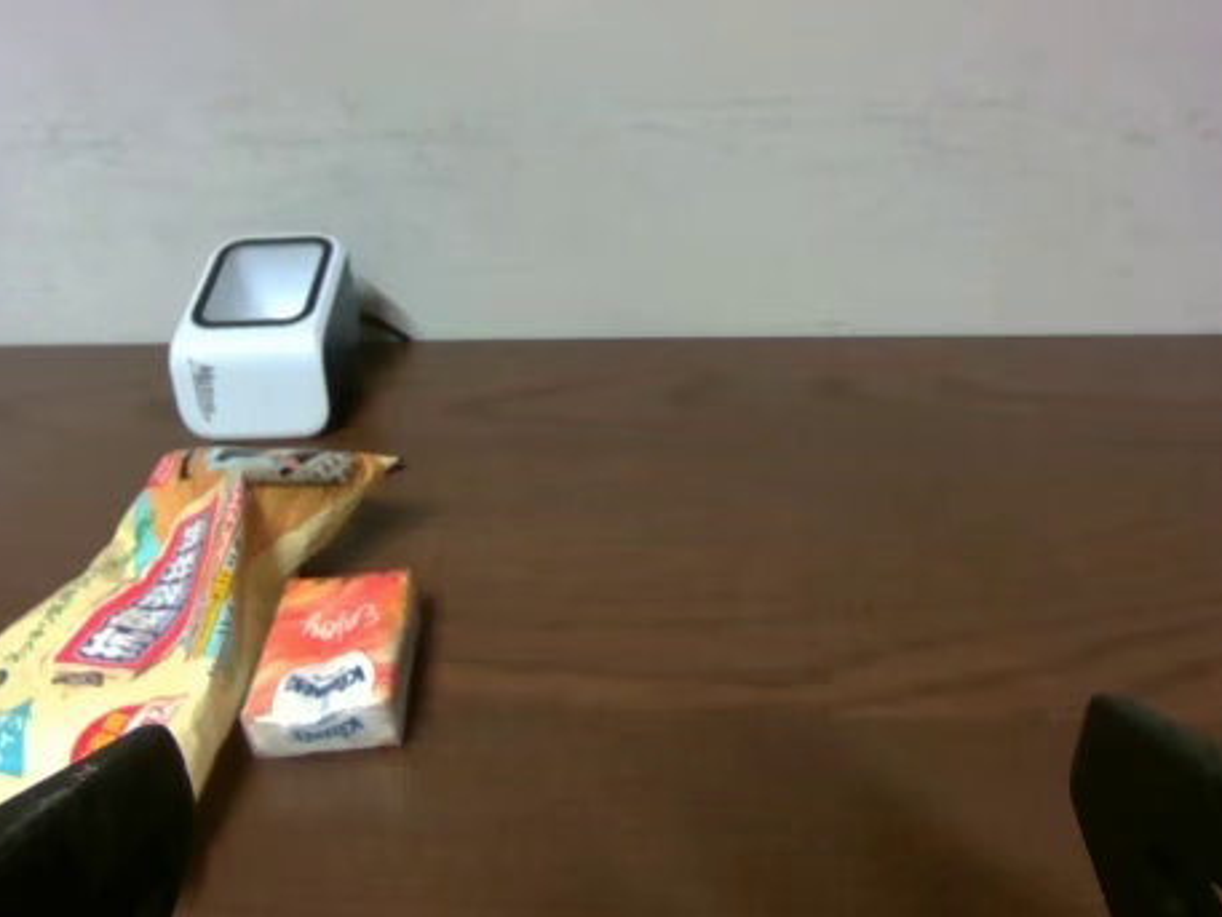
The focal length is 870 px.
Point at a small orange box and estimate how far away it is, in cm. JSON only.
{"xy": [327, 704], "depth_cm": 28.9}
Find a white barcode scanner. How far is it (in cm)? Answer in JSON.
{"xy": [266, 335], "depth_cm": 47.6}
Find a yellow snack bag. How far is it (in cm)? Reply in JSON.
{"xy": [129, 653], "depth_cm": 30.1}
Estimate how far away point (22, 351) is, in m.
0.636
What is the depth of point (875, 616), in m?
0.354
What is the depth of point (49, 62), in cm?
54.1
